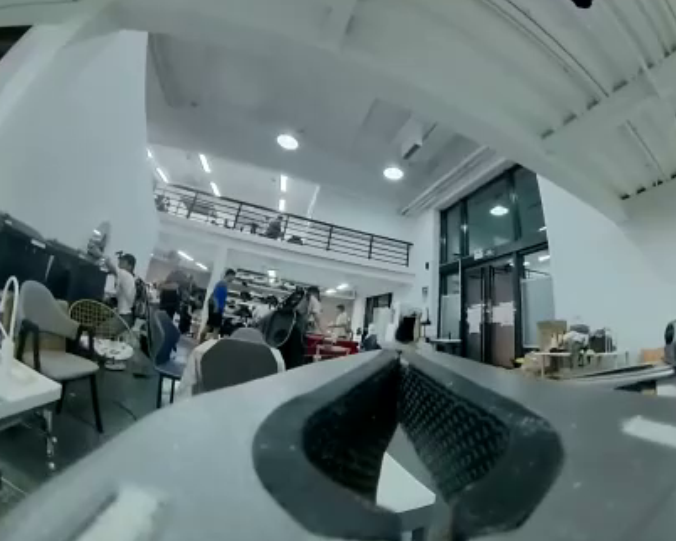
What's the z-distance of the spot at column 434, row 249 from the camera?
657.0 centimeters
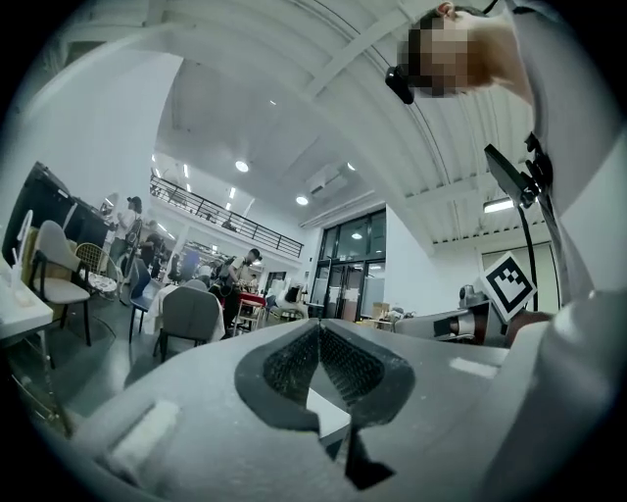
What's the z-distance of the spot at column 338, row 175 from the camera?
510.3 centimeters
